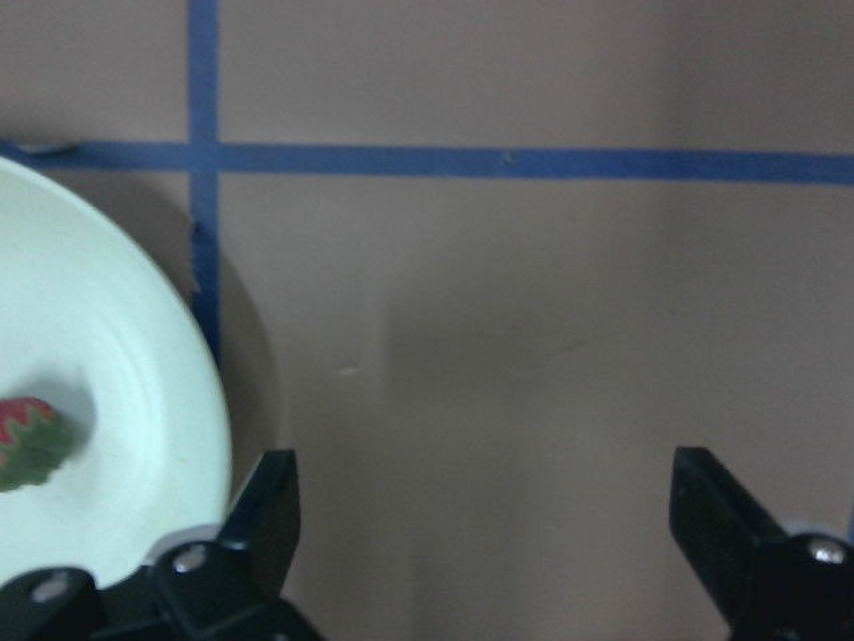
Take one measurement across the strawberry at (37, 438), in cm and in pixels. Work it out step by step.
True size: about 3.0 cm
Opposite edges: (37, 399), (37, 484)
Size in the image = 484 - 399 = 85 px
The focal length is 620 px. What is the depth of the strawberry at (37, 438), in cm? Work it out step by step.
Distance = focal length * true size / size in the image = 620 * 3.0 / 85 = 21.9 cm
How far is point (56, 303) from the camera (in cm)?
21.0
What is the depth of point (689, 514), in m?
0.13
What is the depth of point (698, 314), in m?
0.21
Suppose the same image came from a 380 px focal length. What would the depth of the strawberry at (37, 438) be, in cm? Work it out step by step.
Distance = focal length * true size / size in the image = 380 * 3.0 / 85 = 13.4 cm
